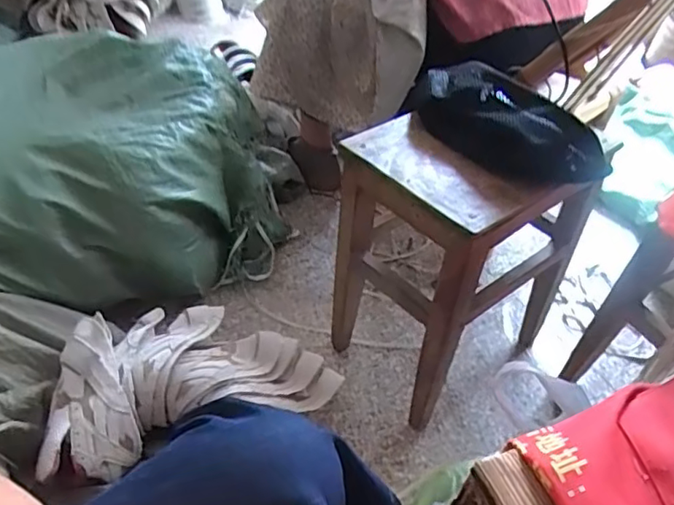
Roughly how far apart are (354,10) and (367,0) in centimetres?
3.2

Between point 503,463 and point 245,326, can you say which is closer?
point 503,463

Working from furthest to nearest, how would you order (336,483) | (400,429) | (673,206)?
(400,429), (673,206), (336,483)

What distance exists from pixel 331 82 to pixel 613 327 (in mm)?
717

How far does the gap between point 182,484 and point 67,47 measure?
3.356 feet

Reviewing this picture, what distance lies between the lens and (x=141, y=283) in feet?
3.305

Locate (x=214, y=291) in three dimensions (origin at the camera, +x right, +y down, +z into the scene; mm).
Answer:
(-235, 75, 1130)

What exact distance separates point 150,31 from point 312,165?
0.873m

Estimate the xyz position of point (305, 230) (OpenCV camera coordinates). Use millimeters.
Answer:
(-69, -47, 1270)

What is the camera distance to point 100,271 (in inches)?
37.38

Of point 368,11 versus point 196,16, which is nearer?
point 368,11

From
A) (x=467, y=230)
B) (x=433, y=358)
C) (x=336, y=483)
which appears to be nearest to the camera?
(x=336, y=483)

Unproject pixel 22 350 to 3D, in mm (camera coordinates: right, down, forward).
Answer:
(-458, 143, 854)

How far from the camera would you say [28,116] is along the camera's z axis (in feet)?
3.347

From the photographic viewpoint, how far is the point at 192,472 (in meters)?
0.361

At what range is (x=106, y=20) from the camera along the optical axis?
73.61 inches

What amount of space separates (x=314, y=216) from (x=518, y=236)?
442 mm

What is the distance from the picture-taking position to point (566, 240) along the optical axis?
0.867 m

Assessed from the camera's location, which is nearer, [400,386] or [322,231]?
[400,386]

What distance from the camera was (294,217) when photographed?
132.9cm

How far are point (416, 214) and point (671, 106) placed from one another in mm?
1411

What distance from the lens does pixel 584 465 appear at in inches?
15.12

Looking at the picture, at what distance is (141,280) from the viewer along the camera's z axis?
1.003 m
